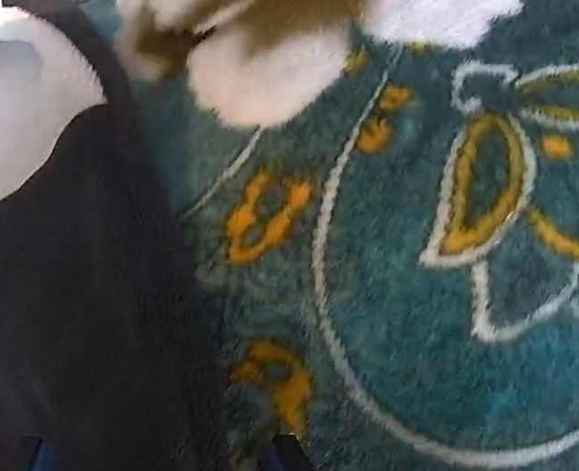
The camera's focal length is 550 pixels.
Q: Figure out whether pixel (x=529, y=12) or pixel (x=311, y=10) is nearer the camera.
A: That's pixel (x=529, y=12).
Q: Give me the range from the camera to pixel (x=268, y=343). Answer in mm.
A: I'd estimate 126 mm.
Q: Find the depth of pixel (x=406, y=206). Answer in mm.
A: It's about 124 mm away.
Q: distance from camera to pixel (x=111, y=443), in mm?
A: It's roughly 114 mm from the lens.
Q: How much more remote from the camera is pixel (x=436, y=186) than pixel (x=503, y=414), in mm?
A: Around 22 mm, I think.
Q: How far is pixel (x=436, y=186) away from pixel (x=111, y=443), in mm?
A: Somewhere around 95 mm.
